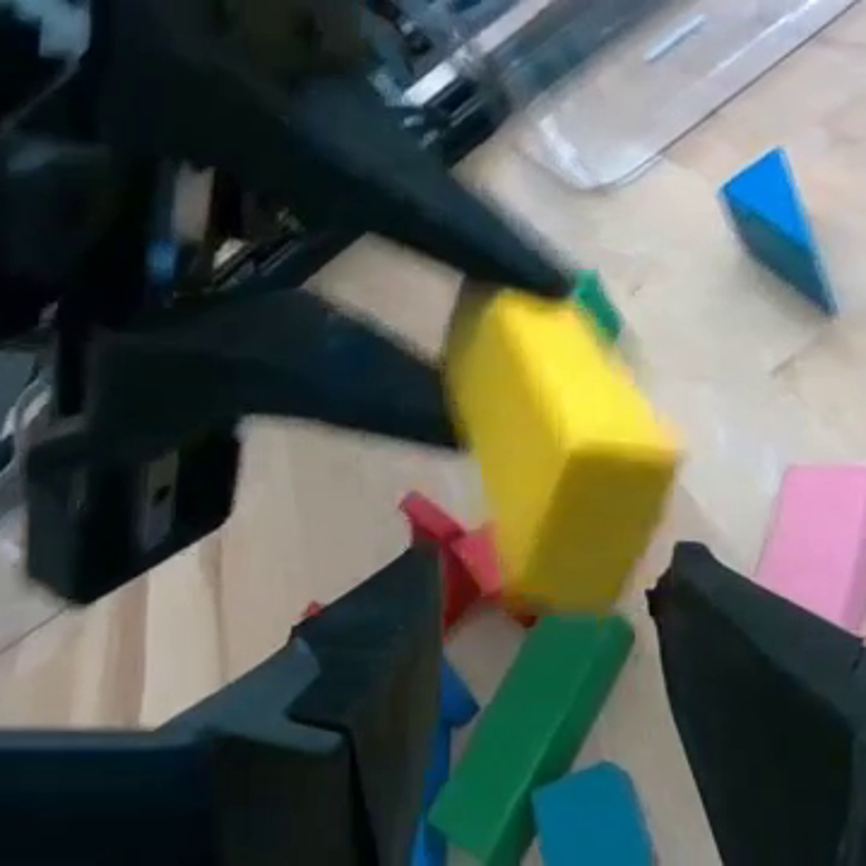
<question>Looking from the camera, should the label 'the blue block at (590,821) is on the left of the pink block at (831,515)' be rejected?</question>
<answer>no</answer>
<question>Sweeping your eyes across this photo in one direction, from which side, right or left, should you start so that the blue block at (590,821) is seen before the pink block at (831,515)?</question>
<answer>left</answer>
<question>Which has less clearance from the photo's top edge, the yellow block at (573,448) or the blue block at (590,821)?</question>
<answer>the yellow block</answer>
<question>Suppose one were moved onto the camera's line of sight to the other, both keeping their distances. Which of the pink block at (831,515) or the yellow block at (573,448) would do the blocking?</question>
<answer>the yellow block</answer>
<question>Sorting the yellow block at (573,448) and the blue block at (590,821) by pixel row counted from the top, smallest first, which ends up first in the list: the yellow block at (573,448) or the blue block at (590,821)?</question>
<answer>the yellow block</answer>
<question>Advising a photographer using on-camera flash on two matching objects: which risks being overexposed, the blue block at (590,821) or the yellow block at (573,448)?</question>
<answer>the yellow block</answer>
